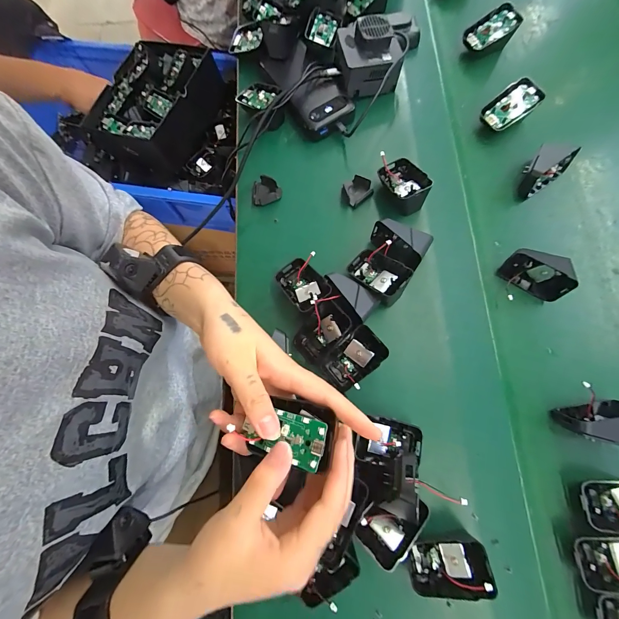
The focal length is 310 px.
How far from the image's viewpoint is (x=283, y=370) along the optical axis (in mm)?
234

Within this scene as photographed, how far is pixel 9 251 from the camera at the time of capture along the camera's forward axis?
17.4 centimetres

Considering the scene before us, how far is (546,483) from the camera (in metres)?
0.316

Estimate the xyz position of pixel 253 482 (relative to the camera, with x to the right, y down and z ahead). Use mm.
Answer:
(-37, 113, 201)

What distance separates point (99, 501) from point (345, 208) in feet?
1.272

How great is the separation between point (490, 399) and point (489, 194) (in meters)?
0.263

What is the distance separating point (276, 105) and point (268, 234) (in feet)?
0.554

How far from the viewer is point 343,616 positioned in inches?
11.70

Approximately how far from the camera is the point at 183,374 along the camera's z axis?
375 millimetres

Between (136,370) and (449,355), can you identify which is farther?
(449,355)

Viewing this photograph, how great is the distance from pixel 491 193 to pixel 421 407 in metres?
0.292

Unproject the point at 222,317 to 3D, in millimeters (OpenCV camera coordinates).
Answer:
(-68, 6, 240)

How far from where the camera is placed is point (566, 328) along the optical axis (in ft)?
1.157

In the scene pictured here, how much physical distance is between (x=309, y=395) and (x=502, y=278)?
0.293 m

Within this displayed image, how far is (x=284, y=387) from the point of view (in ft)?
0.773

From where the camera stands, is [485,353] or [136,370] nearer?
[136,370]

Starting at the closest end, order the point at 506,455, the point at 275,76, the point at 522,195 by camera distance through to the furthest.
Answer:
the point at 506,455 → the point at 522,195 → the point at 275,76

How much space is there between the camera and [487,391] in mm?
340

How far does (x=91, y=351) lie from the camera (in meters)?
0.218

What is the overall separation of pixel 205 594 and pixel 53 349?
0.184 metres

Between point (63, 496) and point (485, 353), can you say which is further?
point (485, 353)

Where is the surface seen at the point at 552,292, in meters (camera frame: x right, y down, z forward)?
(0.280, -0.020, 0.354)

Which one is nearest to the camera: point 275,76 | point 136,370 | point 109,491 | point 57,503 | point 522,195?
point 57,503
